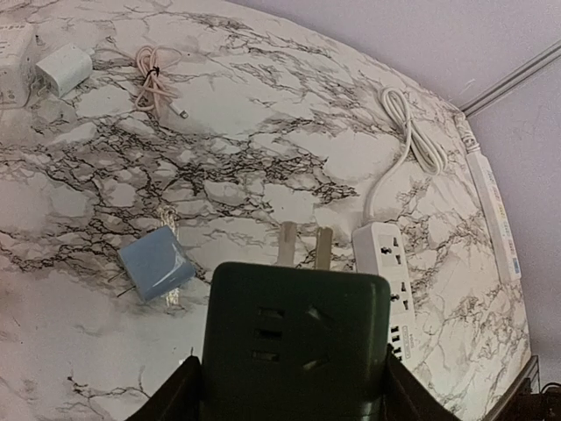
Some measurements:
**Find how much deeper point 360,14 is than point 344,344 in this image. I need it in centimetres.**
roughly 36.1 cm

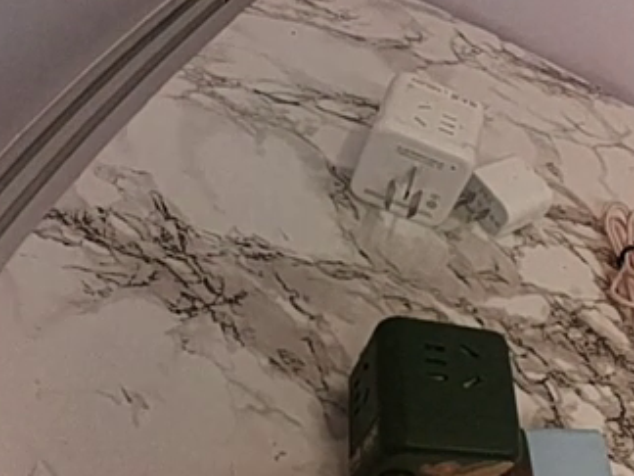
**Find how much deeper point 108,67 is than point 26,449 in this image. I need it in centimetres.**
roughly 21.3 cm

